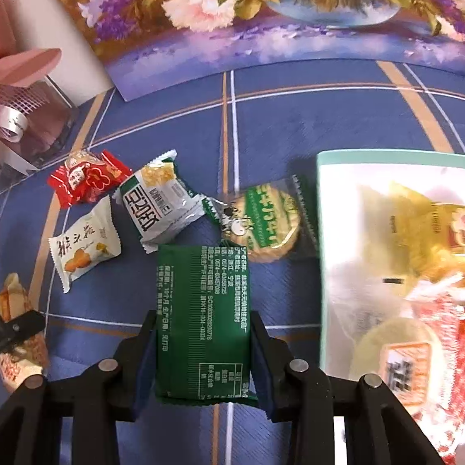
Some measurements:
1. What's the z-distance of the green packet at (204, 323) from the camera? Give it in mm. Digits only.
103
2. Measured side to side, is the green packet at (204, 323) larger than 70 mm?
Nope
